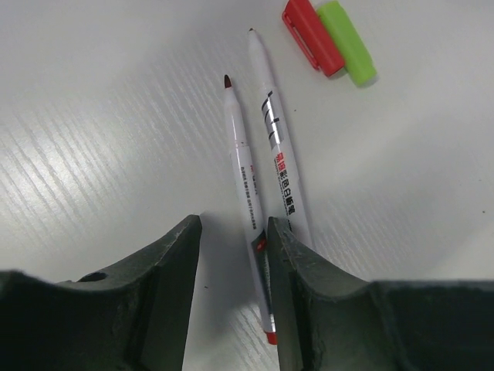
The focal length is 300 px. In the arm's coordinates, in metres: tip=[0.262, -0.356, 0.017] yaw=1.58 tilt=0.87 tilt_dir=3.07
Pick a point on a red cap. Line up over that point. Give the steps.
Red cap: at (304, 25)
Going straight down, the gripper lands at: (248, 225)
Gap right in the picture ≈ 0.026 m
Gap up in the picture ≈ 0.096 m
Picture right, in the arm's axes = (cos(yaw), sin(yaw)) = (cos(1.58), sin(1.58)) = (-0.009, 1.000)
Picture up, in the arm's axes = (-sin(yaw), cos(yaw)) = (-1.000, -0.009)
Move = gap right × picture right + gap up × picture up = 0.026 × (-0.009, 1.000) + 0.096 × (-1.000, -0.009) = (-0.096, 0.025) m
Goal = tip + move = (0.262, -0.356) + (-0.096, 0.025) = (0.166, -0.331) m
Length of the move = √((-0.096)² + 0.025²) = 0.099 m
Lined up before moving (within 0.02 m)? 0.099 ≥ 0.02, so no
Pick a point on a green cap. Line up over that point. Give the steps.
Green cap: at (359, 65)
Going straight down, the gripper lands at: (248, 225)
Gap right in the picture ≈ 0.053 m
Gap up in the picture ≈ 0.078 m
Picture right, in the arm's axes = (cos(yaw), sin(yaw)) = (cos(1.58), sin(1.58)) = (-0.009, 1.000)
Picture up, in the arm's axes = (-sin(yaw), cos(yaw)) = (-1.000, -0.009)
Move = gap right × picture right + gap up × picture up = 0.053 × (-0.009, 1.000) + 0.078 × (-1.000, -0.009) = (-0.078, 0.052) m
Goal = tip + move = (0.262, -0.356) + (-0.078, 0.052) = (0.184, -0.304) m
Length of the move = √((-0.078)² + 0.052²) = 0.094 m
Lined up before moving (within 0.02 m)? 0.094 ≥ 0.02, so no
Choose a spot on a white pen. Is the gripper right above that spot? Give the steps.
White pen: at (270, 103)
Going straight down, the gripper lands at: (248, 225)
Gap right in the picture ≈ 0.010 m
Gap up in the picture ≈ 0.059 m
Picture right, in the arm's axes = (cos(yaw), sin(yaw)) = (cos(1.58), sin(1.58)) = (-0.009, 1.000)
Picture up, in the arm's axes = (-sin(yaw), cos(yaw)) = (-1.000, -0.009)
Move = gap right × picture right + gap up × picture up = 0.010 × (-0.009, 1.000) + 0.059 × (-1.000, -0.009) = (-0.059, 0.009) m
Goal = tip + move = (0.262, -0.356) + (-0.059, 0.009) = (0.203, -0.347) m
Length of the move = √((-0.059)² + 0.009²) = 0.060 m
Lined up (within 0.02 m)? 0.060 ≥ 0.02, so no
